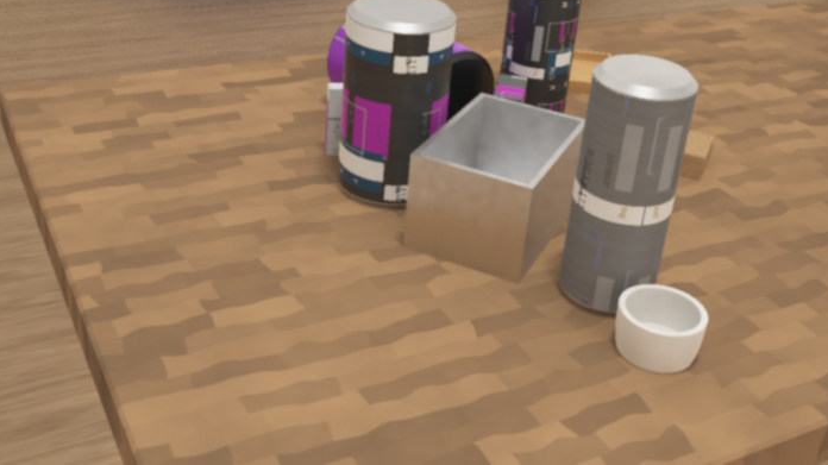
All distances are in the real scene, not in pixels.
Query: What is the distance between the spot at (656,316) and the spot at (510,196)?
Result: Roughly 10.0 centimetres.
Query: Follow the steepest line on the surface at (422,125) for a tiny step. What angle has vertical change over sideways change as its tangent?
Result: Roughly 90 deg.
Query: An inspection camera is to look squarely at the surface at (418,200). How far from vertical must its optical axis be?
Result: Roughly 90 deg.
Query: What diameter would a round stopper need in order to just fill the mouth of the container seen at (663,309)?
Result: Roughly 3.9 centimetres.
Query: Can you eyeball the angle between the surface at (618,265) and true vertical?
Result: Roughly 0 deg.
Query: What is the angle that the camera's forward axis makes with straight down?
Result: Roughly 59 deg.
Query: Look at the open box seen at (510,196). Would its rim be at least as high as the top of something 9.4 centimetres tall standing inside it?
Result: No.
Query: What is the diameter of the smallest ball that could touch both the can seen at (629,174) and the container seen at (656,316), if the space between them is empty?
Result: Roughly 0.5 centimetres.
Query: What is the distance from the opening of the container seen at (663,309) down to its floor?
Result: Roughly 2.1 centimetres.
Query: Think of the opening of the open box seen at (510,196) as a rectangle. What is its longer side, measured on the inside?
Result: Roughly 9.8 centimetres.
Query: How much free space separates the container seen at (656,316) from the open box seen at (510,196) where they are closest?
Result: Roughly 6.2 centimetres.
